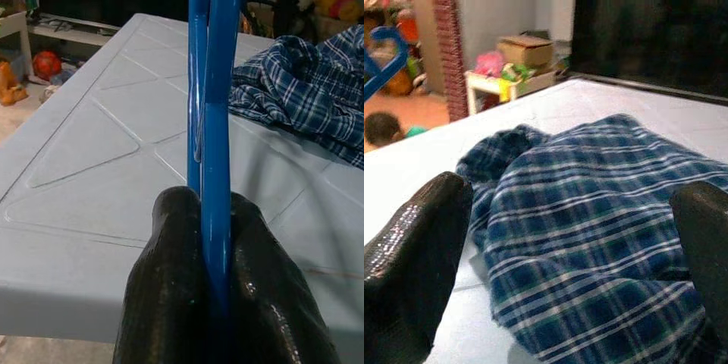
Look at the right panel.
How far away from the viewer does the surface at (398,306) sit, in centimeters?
Approximately 5.9 cm

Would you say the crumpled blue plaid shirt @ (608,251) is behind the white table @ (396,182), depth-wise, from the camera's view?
No

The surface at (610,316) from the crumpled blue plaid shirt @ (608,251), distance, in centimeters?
Approximately 4.4 cm

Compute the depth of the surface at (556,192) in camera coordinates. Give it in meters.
Approximately 0.208 m

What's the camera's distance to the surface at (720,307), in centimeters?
Approximately 7.7 cm

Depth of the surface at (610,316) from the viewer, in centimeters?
Approximately 14.5 cm

